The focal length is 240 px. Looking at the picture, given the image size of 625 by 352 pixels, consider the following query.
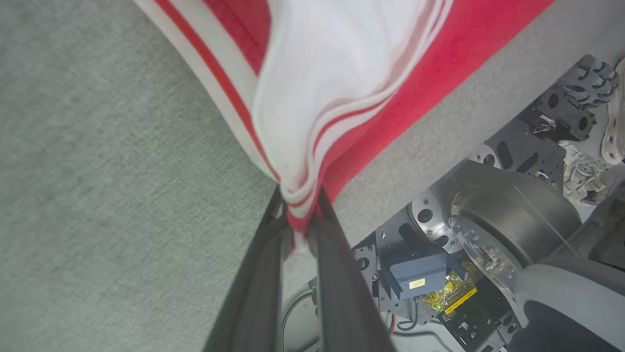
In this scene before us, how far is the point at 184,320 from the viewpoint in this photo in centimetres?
12.4

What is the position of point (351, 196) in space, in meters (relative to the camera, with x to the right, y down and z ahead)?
(0.022, 0.015, 0.129)

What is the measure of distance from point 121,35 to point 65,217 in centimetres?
7.5

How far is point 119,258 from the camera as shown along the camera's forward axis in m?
0.102

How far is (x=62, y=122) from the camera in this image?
0.262 feet

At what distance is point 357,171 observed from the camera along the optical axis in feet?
0.403

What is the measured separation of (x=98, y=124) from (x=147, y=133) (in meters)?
0.016

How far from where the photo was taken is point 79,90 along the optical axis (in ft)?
0.256

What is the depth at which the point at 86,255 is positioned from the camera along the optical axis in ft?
0.321

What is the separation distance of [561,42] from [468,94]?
0.068 metres

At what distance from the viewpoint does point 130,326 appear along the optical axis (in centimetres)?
11.8

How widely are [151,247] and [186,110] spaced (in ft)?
0.211

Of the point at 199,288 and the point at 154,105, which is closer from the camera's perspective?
the point at 154,105

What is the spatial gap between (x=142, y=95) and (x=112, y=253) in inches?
2.80

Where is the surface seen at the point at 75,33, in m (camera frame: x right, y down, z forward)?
(-0.078, -0.044, 0.073)

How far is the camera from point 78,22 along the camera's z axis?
7.2 centimetres

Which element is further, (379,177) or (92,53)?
(379,177)

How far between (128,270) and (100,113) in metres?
0.071

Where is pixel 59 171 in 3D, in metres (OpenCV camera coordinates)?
(-0.095, 0.001, 0.085)

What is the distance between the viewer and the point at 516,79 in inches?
5.03
